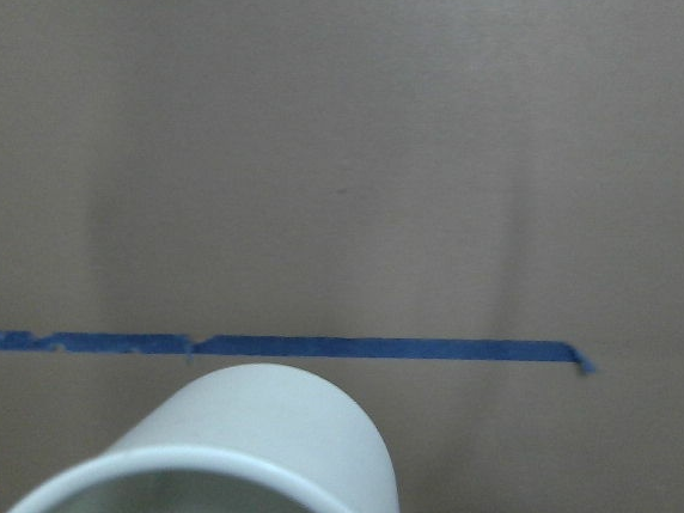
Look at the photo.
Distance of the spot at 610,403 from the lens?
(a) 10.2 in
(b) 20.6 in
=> (a) 10.2 in
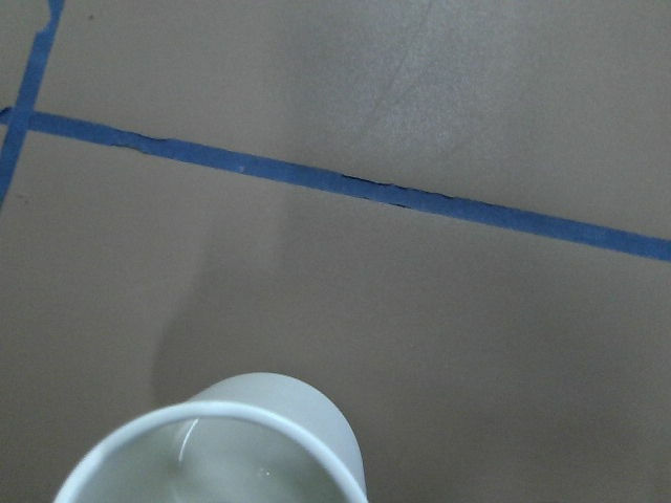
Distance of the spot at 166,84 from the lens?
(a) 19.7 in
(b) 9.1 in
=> (b) 9.1 in
